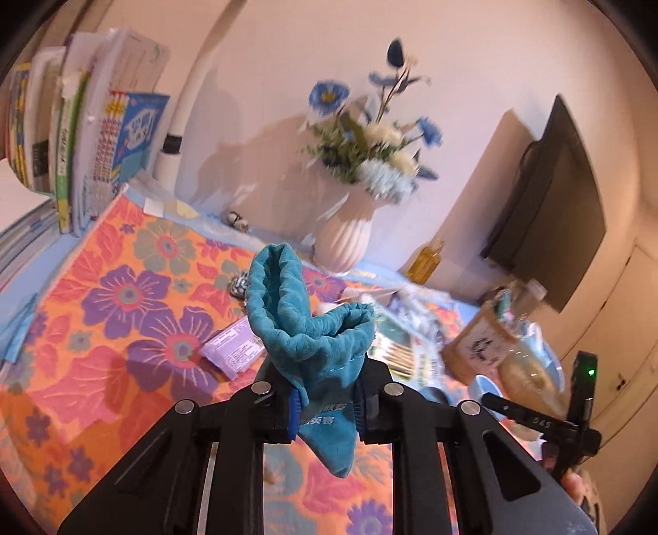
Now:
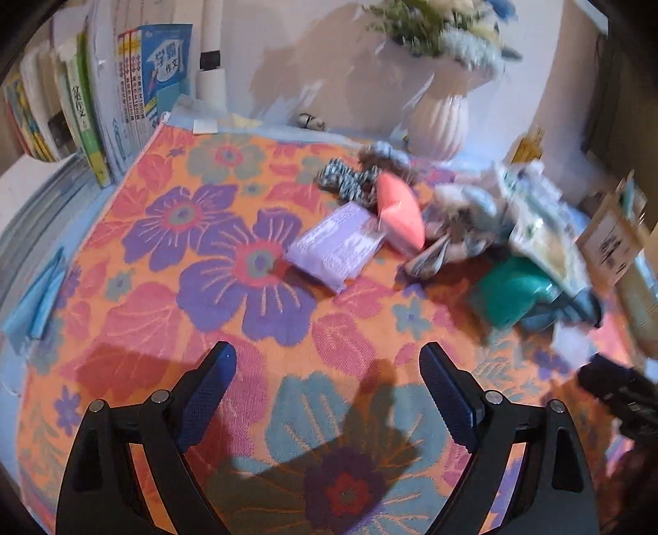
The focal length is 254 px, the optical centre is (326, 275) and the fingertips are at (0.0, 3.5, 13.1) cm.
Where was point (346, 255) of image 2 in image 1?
[240, 357]
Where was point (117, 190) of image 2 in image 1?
[78, 250]
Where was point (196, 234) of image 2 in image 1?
[139, 316]
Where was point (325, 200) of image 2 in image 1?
[232, 307]
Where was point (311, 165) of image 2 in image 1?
[228, 270]
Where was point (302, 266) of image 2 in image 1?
[211, 359]
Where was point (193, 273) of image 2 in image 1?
[136, 348]
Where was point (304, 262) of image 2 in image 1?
[212, 357]
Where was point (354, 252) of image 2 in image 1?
[245, 354]
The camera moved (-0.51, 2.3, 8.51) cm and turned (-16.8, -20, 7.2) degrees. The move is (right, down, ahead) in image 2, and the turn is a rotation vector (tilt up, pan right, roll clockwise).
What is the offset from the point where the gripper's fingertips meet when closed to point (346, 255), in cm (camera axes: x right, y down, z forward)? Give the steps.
Match in image 1: (240, 357)
Lens distortion: too large to triangulate
Depth by eye ≈ 15.2 cm
Right of the camera = (x - centre x) · depth / focal length = (346 - 326) · 15.2 / 254 = 1.2 cm
Down from the camera = (y - centre y) · depth / focal length = (255 - 275) · 15.2 / 254 = -1.2 cm
From the fingertips = (right, down, depth) - fingertips = (1.2, -1.2, 15.2) - (0.0, 3.5, 13.1) = (1.2, -4.7, 2.1) cm
Would the fingertips close on that exact spot? no
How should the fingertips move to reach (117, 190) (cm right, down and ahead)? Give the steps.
Match in image 1: (78, 250)
Lens distortion: too large to triangulate
Depth by eye ≈ 19.2 cm
Right of the camera ≈ -22.5 cm
Down from the camera ≈ -9.1 cm
From the fingertips = (right, down, depth) - fingertips = (-22.5, -9.1, 19.2) - (0.0, 3.5, 13.1) = (-22.5, -12.6, 6.1) cm
Would the fingertips close on that exact spot? no
